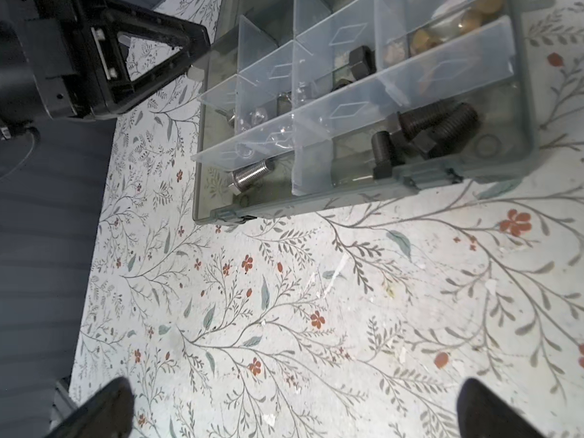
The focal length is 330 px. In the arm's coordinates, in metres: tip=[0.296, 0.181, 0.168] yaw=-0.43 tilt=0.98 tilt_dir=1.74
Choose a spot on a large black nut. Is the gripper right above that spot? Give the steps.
Large black nut: at (362, 56)
Spot straight below the gripper: (449, 348)
Offset right in the image ≈ -0.029 m
Offset up in the image ≈ 0.207 m
Image right, in the arm's axes = (cos(yaw), sin(yaw)) = (cos(-0.43), sin(-0.43)) = (0.909, -0.417)
Image up, in the arm's axes = (-sin(yaw), cos(yaw)) = (0.417, 0.909)
Move = offset right · image right + offset up · image up = -0.029 · (0.909, -0.417) + 0.207 · (0.417, 0.909) = (0.060, 0.200) m
Target = tip + move = (0.296, 0.181) + (0.060, 0.200) = (0.356, 0.381) m
Length of the move = √(0.060² + 0.200²) = 0.209 m
Lined up (within 0.02 m)? 0.209 ≥ 0.02, so no
